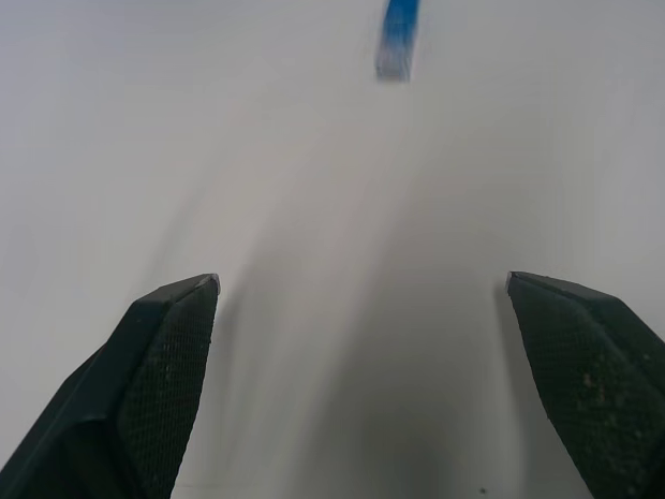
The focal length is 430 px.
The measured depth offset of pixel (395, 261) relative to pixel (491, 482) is 24 millimetres.
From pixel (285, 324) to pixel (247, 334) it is 11 millimetres.
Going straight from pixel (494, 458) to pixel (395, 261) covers 54 millimetres.
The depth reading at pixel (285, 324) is 119 millimetres.
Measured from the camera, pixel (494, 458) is 95 millimetres away.
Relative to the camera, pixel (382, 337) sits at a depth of 112 millimetres.
